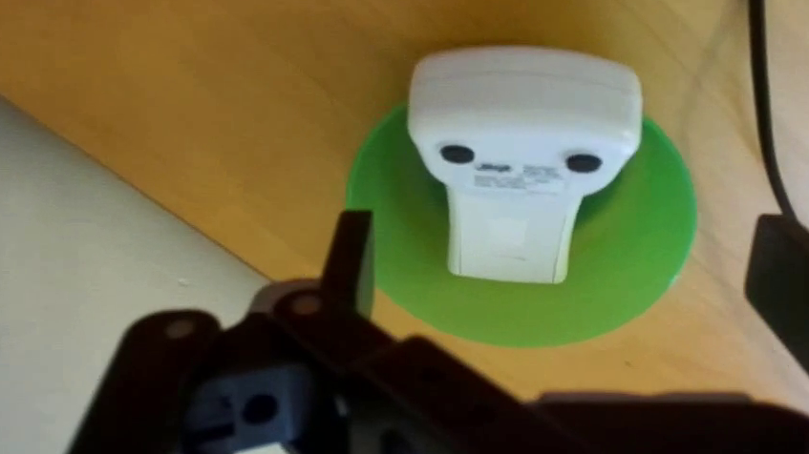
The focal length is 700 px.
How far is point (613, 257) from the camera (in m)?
0.262
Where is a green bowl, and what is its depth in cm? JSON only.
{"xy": [632, 238], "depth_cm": 25.8}
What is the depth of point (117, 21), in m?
0.270
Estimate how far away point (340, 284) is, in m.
0.124
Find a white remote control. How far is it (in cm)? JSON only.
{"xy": [525, 113], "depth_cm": 18.2}
